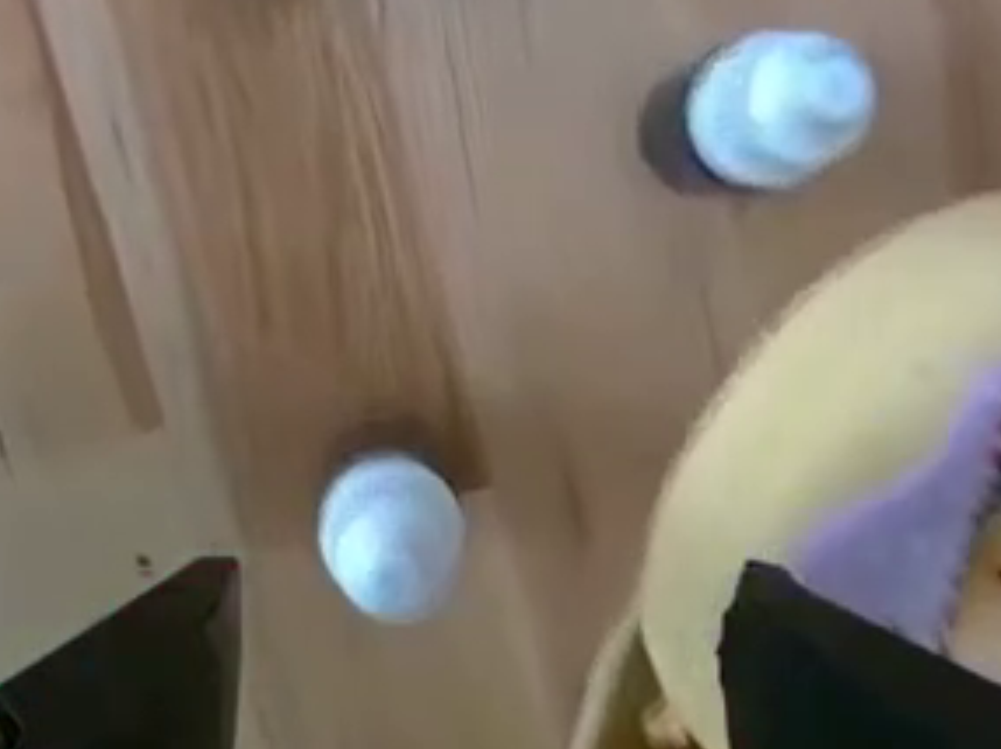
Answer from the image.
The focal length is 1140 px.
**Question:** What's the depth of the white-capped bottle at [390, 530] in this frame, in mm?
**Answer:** The white-capped bottle at [390, 530] sits about 138 mm away.

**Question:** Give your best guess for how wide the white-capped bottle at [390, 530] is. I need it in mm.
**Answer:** I'd put it at 18 mm.

